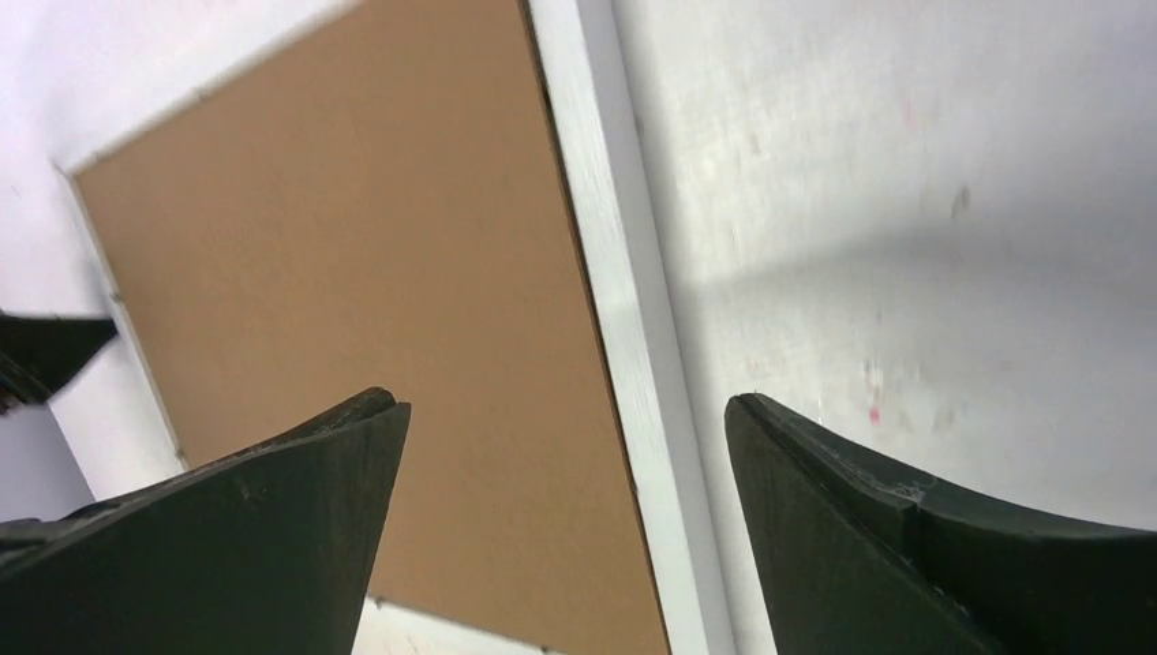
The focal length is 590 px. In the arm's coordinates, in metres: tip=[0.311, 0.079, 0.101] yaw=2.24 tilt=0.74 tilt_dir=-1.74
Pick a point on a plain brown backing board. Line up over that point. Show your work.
Plain brown backing board: at (330, 217)
Going straight down, the gripper lands at: (692, 305)
Gap right in the picture ≈ -0.184 m
Gap up in the picture ≈ 0.019 m
Picture right, in the arm's axes = (cos(yaw), sin(yaw)) = (cos(2.24), sin(2.24)) = (-0.620, 0.784)
Picture up, in the arm's axes = (-sin(yaw), cos(yaw)) = (-0.784, -0.620)
Move = gap right × picture right + gap up × picture up = -0.184 × (-0.620, 0.784) + 0.019 × (-0.784, -0.620) = (0.099, -0.156) m
Goal = tip + move = (0.311, 0.079) + (0.099, -0.156) = (0.410, -0.077) m
Length of the move = √(0.099² + (-0.156)²) = 0.185 m
Lined up already (within 0.02 m)? 0.185 ≥ 0.02, so no
